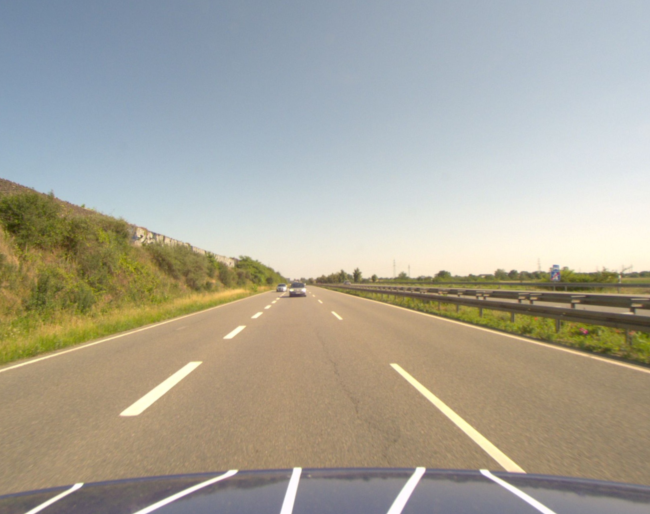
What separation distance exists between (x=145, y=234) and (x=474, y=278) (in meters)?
37.9

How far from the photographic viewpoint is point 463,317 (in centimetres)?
1388

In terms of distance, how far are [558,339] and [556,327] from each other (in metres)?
1.62

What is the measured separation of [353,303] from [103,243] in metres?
15.6

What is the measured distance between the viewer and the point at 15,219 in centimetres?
1566

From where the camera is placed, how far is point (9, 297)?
40.8 feet

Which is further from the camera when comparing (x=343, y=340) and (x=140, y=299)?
(x=140, y=299)

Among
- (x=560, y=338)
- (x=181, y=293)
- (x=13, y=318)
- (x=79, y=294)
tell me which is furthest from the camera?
(x=181, y=293)

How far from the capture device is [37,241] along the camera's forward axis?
16733 mm

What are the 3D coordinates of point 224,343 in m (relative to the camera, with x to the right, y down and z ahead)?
(-2.84, 2.44, 9.87)

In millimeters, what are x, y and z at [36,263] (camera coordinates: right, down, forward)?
(-12848, 300, 15255)

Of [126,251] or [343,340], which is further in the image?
[126,251]

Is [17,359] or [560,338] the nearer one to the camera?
[17,359]

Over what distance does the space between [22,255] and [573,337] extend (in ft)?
66.0

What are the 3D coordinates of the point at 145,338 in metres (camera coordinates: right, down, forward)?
(-6.00, 2.69, 11.47)

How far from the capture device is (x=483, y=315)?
44.6ft

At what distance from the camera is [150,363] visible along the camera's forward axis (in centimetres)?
756

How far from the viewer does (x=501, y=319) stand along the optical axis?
12.1 metres

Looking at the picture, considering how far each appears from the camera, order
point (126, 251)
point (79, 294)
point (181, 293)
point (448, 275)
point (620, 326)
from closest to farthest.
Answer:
point (620, 326), point (79, 294), point (126, 251), point (181, 293), point (448, 275)

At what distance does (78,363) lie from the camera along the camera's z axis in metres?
7.76

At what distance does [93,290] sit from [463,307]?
56.3ft

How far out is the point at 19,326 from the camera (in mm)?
11615

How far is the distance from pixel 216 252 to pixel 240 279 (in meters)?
7.23
